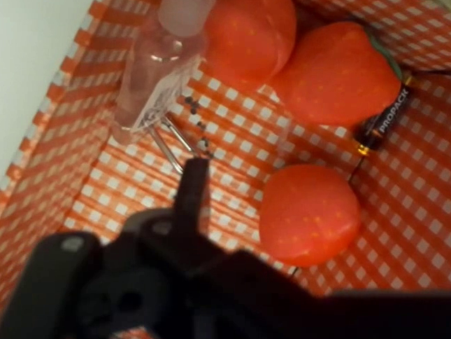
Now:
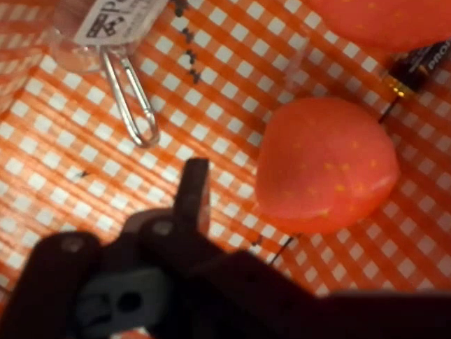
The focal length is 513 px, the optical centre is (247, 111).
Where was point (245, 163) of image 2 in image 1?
[253, 214]
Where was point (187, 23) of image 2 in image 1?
[200, 118]
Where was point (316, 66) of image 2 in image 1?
[300, 138]
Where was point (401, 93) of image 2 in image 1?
[364, 152]
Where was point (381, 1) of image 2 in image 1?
[331, 100]
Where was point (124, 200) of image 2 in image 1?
hidden
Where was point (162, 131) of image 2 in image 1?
hidden
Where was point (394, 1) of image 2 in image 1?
[340, 99]
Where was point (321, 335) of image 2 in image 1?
on the gripper
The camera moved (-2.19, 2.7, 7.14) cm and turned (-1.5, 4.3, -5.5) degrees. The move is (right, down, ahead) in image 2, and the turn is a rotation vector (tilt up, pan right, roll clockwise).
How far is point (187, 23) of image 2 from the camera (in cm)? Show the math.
Match in image 1: (200, 118)
Lens distortion: small
With the camera's turn undone = (200, 118) rotated by (1.5, -4.3, 5.5) degrees = (161, 98)
Disparity in y = 98 − 23 = 75 px
Pixels from centre = 98 − 111 = -13 px
Depth = (focal length × move down − pixels from centre × move ahead) ÷ disparity = (513 × 2.7 − (-13) × 7.14) ÷ 75 = (1385.1 − (-92.82)) ÷ 75 = 1477.92 ÷ 75 = 19.7 cm
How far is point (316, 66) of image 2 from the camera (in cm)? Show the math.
Match in image 1: (300, 138)
Lens distortion: small
With the camera's turn undone = (300, 138) rotated by (1.5, -4.3, 5.5) degrees = (259, 128)
Disparity in y = 128 − 66 = 62 px
Pixels from centre = 128 − 111 = 17 px
Depth = (focal length × move down − pixels from centre × move ahead) ÷ disparity = (513 × 2.7 − 17 × 7.14) ÷ 62 = (1385.1 − 121.38) ÷ 62 = 1263.72 ÷ 62 = 20.4 cm
